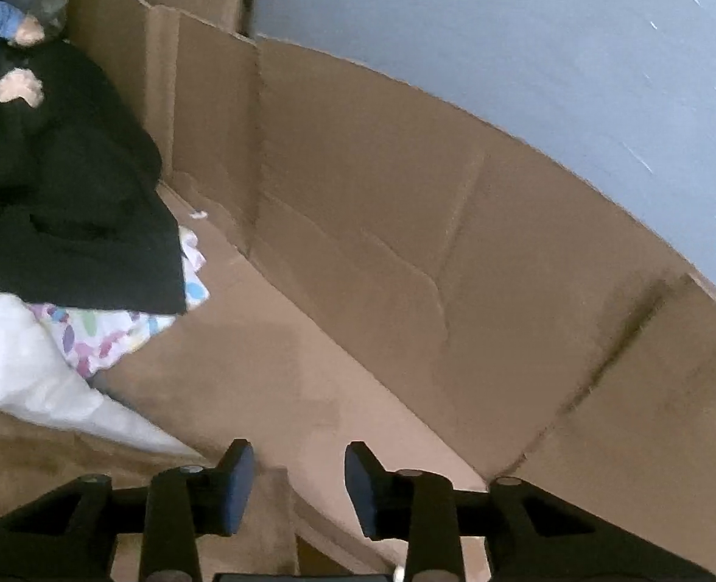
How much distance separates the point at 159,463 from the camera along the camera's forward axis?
0.245 meters

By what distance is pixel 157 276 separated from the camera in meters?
0.328

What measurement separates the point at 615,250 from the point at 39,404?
350 millimetres

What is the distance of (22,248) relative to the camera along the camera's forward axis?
10.66 inches

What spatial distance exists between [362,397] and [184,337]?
151mm

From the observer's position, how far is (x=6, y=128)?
0.280m

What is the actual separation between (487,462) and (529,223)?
0.174m

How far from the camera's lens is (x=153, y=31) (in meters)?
0.301

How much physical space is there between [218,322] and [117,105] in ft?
0.844

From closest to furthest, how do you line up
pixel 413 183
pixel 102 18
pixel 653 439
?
1. pixel 653 439
2. pixel 413 183
3. pixel 102 18

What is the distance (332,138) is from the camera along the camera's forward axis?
27.2 cm

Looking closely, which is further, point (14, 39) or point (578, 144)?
point (14, 39)

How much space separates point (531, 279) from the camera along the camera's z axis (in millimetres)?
218

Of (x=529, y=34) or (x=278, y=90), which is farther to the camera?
(x=278, y=90)

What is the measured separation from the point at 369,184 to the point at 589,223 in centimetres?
13.2

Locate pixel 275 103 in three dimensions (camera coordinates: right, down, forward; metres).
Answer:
(-0.054, -0.131, 0.290)

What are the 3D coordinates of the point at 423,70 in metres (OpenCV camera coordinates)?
(0.041, -0.130, 0.243)

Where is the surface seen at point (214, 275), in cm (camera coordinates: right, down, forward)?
(-13.2, -1.6, 40.1)

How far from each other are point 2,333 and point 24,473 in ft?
0.326

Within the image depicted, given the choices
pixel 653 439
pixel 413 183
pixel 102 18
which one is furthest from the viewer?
pixel 102 18

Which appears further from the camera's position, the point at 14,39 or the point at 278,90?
the point at 14,39

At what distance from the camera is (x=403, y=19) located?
9.35 inches

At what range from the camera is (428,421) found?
32.6cm
